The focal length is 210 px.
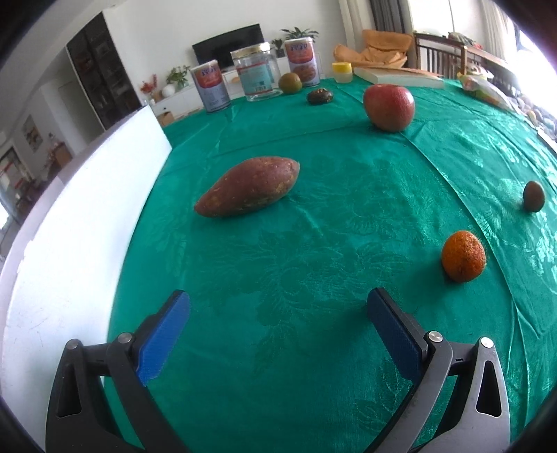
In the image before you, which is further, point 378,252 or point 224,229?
point 224,229

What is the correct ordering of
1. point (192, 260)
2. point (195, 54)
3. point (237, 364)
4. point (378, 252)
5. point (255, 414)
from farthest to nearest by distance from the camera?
point (195, 54)
point (192, 260)
point (378, 252)
point (237, 364)
point (255, 414)

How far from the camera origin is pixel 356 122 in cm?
24.4

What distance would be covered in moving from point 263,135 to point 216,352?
258 mm

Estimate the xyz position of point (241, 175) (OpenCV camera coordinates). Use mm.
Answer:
(-26, -41, 156)

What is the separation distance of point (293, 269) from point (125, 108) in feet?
11.15

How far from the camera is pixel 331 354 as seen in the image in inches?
3.82

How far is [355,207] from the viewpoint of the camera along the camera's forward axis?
156 millimetres

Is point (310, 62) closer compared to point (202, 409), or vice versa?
point (202, 409)

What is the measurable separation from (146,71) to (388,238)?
127.23 inches

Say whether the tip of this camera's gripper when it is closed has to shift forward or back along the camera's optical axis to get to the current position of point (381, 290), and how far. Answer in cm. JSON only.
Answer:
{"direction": "back", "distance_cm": 3.1}

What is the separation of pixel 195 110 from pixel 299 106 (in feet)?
8.50

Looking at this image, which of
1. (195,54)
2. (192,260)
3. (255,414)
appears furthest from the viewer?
(195,54)

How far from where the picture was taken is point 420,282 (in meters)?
0.11

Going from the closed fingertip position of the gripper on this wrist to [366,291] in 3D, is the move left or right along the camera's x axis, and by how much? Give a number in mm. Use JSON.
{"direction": "right", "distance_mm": 53}

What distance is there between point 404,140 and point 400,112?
0.110 ft

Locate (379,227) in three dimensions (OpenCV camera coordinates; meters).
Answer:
(0.072, -0.002, 0.139)

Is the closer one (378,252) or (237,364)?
(237,364)

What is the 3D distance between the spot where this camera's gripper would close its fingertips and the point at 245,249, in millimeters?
39

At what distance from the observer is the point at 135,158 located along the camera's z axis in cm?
22.8

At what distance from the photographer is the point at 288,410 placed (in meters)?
0.08

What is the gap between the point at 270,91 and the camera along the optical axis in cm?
38.3

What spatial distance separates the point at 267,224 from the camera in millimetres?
166

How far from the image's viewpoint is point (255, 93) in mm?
385

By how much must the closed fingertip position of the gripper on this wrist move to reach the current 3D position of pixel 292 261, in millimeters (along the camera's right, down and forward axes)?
(11, -15, 9)

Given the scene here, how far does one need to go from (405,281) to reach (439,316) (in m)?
0.03

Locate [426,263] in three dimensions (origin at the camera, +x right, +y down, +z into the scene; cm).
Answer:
(9.7, 2.1, 11.3)
